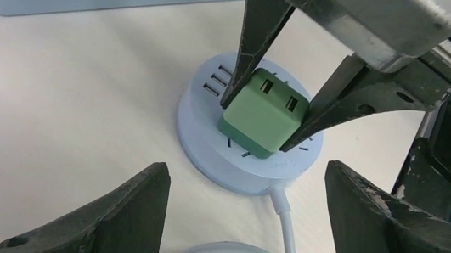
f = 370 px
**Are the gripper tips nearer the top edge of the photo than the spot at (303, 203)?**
Yes.

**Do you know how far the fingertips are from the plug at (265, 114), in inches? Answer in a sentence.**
The fingertips are 2.6 in from the plug at (265, 114).

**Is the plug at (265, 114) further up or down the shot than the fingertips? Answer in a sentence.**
The plug at (265, 114) is further up in the shot.

